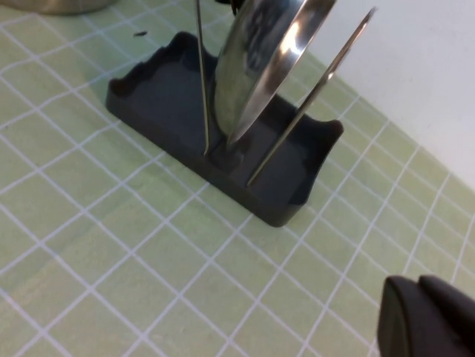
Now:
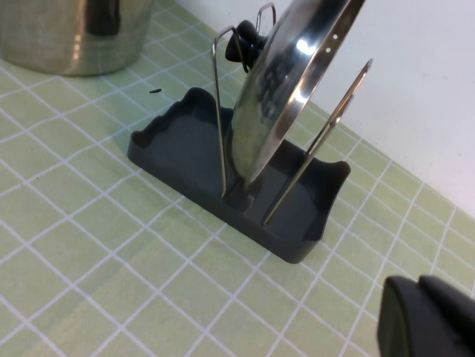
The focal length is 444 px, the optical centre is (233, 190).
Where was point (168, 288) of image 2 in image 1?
[143, 249]
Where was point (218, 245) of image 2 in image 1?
[198, 205]
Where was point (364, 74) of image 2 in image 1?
[364, 25]
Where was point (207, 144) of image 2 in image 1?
[193, 96]
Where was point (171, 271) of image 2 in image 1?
[147, 231]
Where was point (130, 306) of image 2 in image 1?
[101, 266]
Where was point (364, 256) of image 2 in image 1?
[350, 222]
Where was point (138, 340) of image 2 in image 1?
[107, 302]
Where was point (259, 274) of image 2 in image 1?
[239, 237]
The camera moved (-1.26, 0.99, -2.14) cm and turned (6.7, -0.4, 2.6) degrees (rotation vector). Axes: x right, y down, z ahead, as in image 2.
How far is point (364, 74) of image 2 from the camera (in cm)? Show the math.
Match in image 1: (364, 25)
Lens distortion: small
Corrected for the turn = (364, 25) rotated by (-6.7, 0.4, -2.6) degrees = (356, 76)
Disparity in x = 356 − 364 = -8 px, too small to triangulate
Depth by eye ≈ 42.6 cm
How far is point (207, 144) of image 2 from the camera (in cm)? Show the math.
Match in image 1: (193, 96)
Lens distortion: small
Corrected for the turn = (193, 96) rotated by (-6.7, 0.4, -2.6) degrees = (194, 151)
Disparity in x = 194 − 207 = -13 px
Pixels from centre = 194 − 233 = -39 px
Depth = (focal length × move right − pixels from centre × move ahead) ÷ disparity = (444 × (-1.26) − (-39) × (-2.14)) ÷ (-13) = (-559.44 − 83.46) ÷ (-13) = -642.9 ÷ (-13) = 49.5 cm
